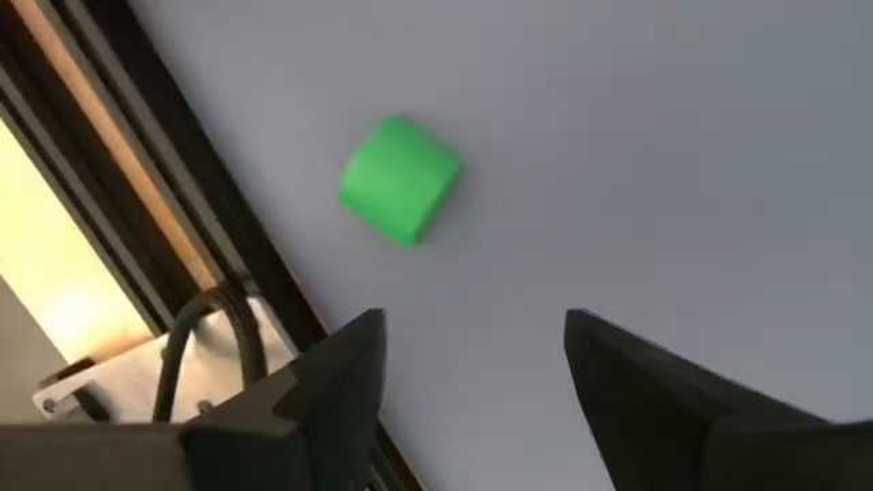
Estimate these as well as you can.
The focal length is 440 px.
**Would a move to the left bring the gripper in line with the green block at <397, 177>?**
Yes.

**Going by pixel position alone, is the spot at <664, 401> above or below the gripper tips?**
Below.

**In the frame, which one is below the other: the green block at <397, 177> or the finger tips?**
The finger tips.

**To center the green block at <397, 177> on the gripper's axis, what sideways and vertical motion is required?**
1.0 in left and 1.0 in up.

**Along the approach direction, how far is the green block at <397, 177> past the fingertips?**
2.2 in.

